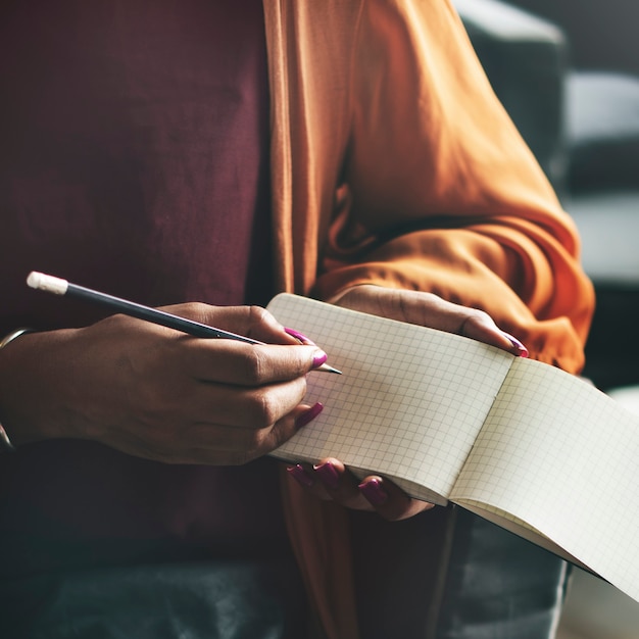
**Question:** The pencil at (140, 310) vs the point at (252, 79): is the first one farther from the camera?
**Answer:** No.

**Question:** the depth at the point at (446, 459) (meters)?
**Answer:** 0.717 m.

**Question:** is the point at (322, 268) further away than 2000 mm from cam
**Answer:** No.

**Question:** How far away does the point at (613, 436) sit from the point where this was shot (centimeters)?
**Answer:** 73.1 cm.

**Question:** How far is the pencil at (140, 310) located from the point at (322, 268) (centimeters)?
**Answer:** 26.4 cm.

